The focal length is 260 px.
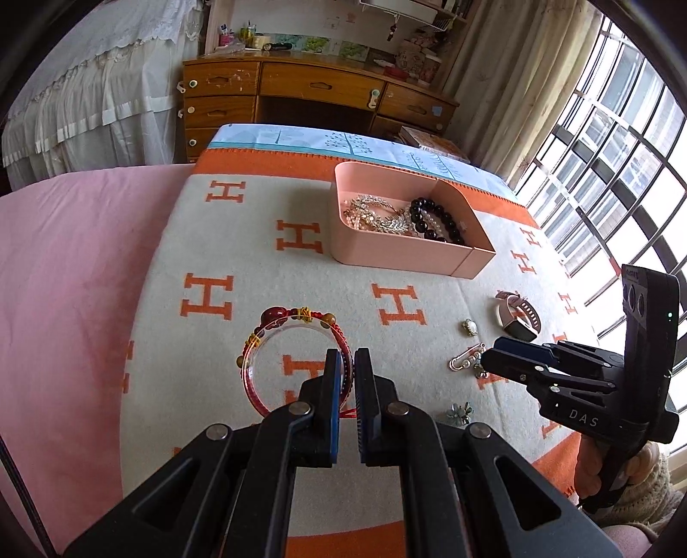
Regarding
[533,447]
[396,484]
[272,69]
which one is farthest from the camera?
[272,69]

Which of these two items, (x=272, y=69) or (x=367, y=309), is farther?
(x=272, y=69)

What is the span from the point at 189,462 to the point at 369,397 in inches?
2.39

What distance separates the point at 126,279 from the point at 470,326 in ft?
1.588

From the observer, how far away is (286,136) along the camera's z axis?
400 millimetres

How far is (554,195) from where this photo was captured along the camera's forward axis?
27.36 inches

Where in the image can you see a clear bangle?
(248, 365)

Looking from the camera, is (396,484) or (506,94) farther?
(506,94)

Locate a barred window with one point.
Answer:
(623, 172)

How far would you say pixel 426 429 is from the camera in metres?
0.068

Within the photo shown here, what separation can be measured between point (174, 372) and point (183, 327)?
1.52 inches

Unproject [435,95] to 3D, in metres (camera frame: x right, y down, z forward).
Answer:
(0.394, -0.824, 0.841)

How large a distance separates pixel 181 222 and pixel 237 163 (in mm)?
133

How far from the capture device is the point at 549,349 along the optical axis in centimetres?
16.5

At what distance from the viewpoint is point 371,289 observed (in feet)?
0.819

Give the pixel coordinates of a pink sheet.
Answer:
(65,279)

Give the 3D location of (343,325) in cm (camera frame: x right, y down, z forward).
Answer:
(0.2, 2.9, 22.2)

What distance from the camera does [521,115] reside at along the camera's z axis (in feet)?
1.829

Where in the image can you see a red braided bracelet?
[279, 320]

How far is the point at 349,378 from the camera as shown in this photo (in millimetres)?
125

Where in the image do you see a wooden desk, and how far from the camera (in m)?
(309, 95), 0.843 m

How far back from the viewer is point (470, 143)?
88.7cm
